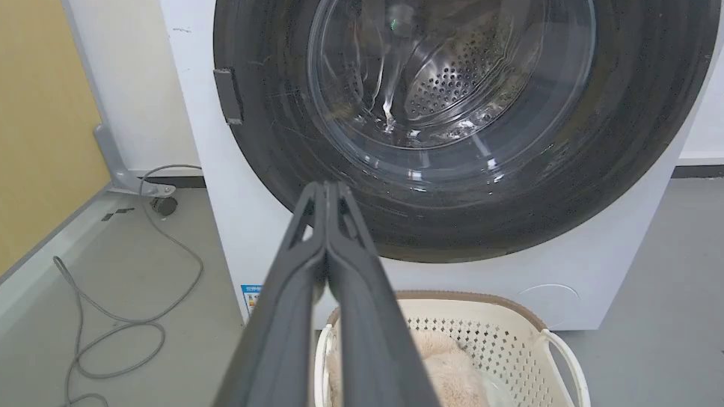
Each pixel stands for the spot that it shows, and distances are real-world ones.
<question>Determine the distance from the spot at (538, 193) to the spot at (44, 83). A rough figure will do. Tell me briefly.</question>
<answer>1051 mm or so.</answer>
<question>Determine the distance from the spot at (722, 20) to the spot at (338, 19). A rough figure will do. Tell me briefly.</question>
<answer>403 mm or so.</answer>
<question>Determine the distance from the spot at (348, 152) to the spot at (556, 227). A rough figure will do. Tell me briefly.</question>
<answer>275 mm or so.</answer>
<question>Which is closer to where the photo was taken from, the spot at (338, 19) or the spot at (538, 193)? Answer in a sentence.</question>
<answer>The spot at (338, 19) is in front.</answer>
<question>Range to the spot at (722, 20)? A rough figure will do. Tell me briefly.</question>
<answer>Estimated at 370 mm.</answer>
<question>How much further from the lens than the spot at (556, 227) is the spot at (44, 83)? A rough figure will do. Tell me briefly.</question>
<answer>303 mm farther.</answer>
